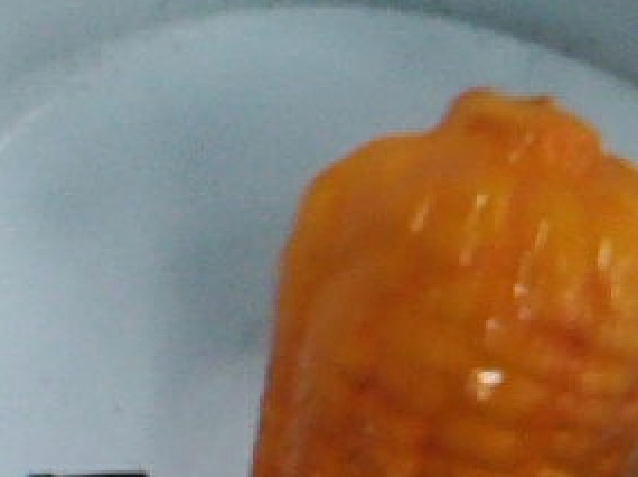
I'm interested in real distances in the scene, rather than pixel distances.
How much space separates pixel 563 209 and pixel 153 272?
80 mm

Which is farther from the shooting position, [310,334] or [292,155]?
[292,155]

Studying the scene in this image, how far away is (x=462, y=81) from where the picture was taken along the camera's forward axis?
15.2cm

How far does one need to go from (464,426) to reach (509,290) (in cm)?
1.4

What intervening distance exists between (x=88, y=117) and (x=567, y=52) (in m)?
0.07

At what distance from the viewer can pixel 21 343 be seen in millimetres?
177

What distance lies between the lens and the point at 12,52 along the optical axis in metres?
0.17

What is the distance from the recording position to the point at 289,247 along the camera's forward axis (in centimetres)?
12.5

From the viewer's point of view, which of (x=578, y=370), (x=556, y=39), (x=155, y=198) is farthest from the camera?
(x=155, y=198)

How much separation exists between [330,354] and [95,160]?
72 mm

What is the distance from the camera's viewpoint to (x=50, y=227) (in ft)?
0.57

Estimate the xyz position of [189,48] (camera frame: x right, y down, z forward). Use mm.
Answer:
(-19, -28, 164)

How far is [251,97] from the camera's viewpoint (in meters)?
0.16

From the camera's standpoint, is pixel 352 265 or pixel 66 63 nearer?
pixel 352 265

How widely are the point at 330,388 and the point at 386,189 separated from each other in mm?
21

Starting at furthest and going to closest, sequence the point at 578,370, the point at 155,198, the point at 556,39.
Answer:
the point at 155,198 → the point at 556,39 → the point at 578,370

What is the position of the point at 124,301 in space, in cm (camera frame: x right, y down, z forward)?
(-3.0, 1.0, 17.1)

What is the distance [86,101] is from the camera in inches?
6.69

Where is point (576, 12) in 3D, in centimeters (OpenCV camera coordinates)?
(3.4, -3.0, 14.3)

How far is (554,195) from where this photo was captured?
107 mm

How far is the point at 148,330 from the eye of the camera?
170 millimetres

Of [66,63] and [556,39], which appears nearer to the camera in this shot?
[556,39]
